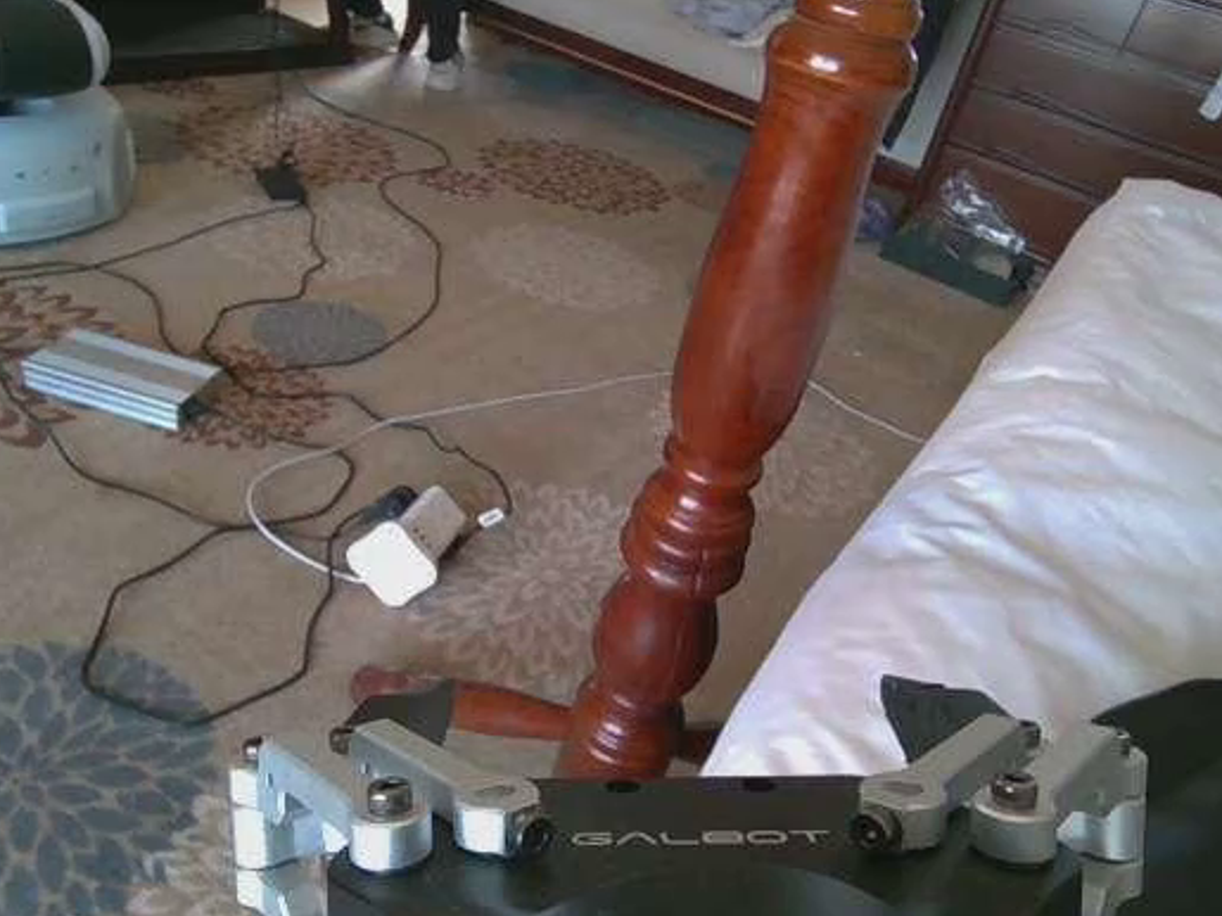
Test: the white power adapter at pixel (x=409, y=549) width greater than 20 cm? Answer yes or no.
No.
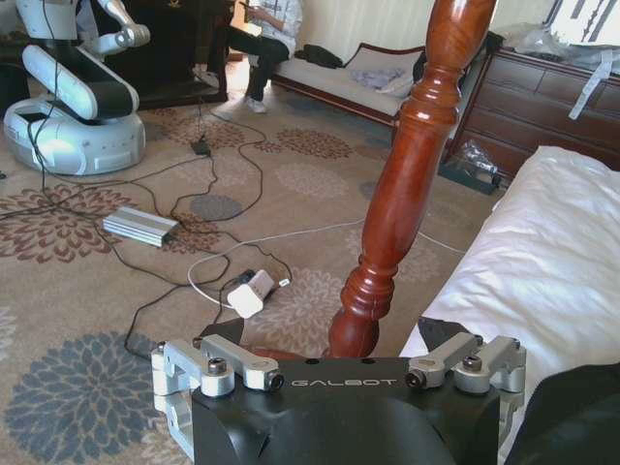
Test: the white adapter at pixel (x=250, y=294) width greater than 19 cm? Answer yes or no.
No.
